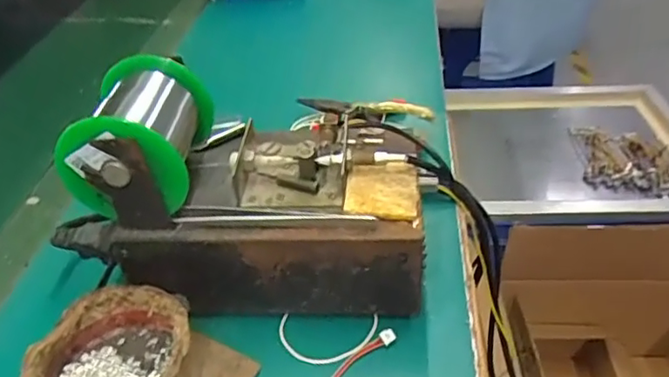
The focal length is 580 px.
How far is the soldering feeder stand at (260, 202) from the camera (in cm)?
36.8
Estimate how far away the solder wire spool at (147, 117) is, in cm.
34.6
